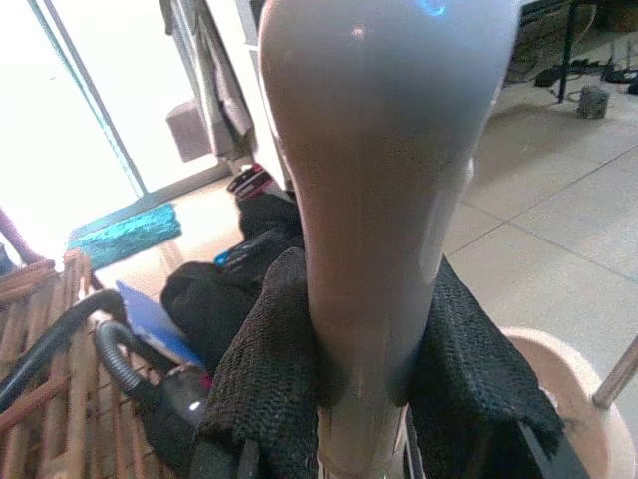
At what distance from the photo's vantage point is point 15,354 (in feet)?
2.122

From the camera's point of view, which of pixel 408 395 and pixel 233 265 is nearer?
pixel 408 395

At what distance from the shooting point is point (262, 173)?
1.135 metres

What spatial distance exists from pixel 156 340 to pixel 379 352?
0.741 metres

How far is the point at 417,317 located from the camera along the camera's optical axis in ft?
0.203

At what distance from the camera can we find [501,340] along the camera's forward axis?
64 millimetres

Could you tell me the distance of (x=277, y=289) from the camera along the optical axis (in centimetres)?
7.4

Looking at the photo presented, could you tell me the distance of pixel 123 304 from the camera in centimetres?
76.8

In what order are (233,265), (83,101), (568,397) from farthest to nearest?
(83,101) → (233,265) → (568,397)

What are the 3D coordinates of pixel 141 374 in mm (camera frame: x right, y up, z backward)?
(-301, -222, -676)

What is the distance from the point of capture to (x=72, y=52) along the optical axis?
1.504m

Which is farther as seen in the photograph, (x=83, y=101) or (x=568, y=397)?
(x=83, y=101)

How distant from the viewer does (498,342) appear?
0.207ft

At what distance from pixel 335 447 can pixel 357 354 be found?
0.037 metres

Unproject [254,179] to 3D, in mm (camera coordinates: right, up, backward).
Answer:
(-188, 172, -1141)

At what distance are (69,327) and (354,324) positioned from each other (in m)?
0.736
